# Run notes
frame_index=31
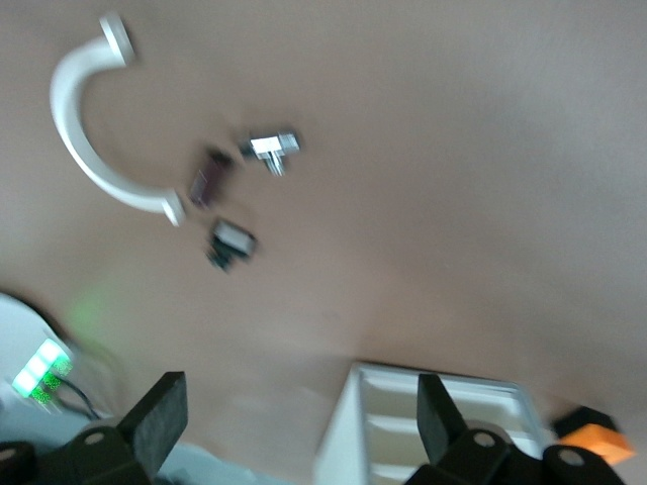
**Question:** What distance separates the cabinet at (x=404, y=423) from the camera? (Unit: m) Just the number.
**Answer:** 0.556

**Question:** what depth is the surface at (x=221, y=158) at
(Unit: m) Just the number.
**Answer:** 0.413

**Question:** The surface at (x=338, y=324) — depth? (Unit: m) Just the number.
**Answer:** 0.573

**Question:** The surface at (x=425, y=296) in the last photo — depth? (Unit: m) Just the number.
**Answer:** 0.532

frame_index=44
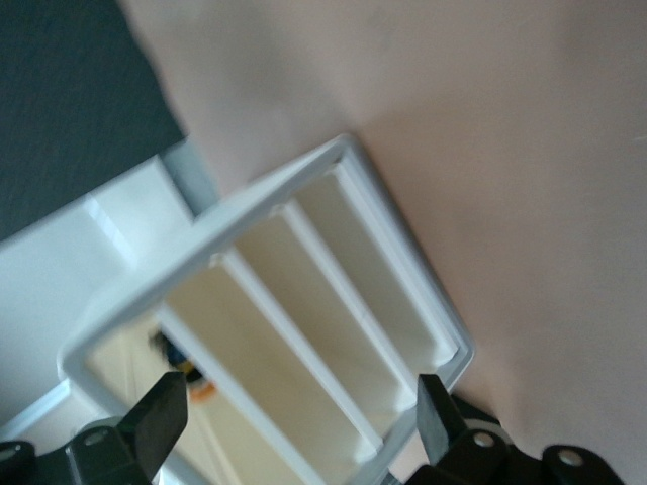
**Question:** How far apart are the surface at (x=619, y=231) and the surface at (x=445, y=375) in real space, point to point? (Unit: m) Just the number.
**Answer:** 0.246

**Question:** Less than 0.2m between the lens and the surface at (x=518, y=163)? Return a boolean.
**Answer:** False

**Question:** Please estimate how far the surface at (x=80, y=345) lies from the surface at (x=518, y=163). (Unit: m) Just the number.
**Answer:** 0.318

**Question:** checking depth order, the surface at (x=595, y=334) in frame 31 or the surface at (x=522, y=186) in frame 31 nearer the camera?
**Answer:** surface at (x=522, y=186) in frame 31

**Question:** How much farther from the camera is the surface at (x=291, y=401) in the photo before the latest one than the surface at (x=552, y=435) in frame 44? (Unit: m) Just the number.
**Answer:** 0.269

